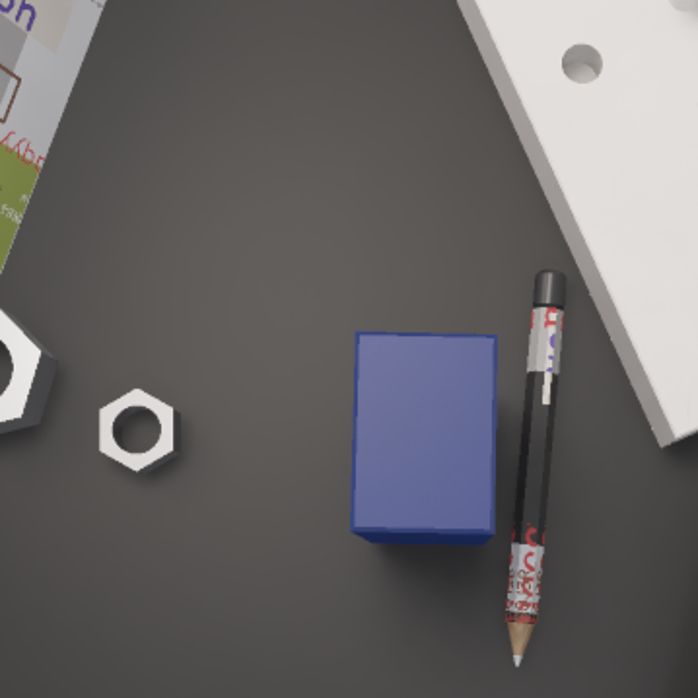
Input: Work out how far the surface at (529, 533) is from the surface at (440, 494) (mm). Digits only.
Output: 68
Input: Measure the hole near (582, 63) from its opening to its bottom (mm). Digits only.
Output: 11
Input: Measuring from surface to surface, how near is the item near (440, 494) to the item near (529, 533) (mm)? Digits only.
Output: 6
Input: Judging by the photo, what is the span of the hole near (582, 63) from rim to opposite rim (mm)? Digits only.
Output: 9
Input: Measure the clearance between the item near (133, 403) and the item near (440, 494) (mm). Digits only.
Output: 44
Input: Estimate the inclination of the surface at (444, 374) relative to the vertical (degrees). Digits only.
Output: 90
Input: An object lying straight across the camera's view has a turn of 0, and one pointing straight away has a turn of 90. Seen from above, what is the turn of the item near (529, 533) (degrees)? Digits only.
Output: 84
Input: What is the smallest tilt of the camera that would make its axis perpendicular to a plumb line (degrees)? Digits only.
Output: 79
